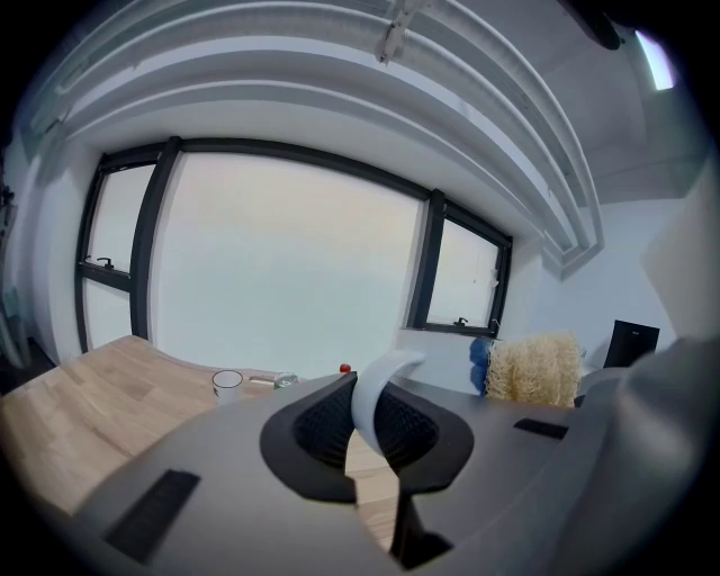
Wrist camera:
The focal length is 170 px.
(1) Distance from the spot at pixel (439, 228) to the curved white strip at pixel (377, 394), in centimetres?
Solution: 111.2 centimetres.
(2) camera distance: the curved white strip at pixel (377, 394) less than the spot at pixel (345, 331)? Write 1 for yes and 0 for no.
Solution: 1
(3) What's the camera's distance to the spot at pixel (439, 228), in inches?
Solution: 38.4 inches.
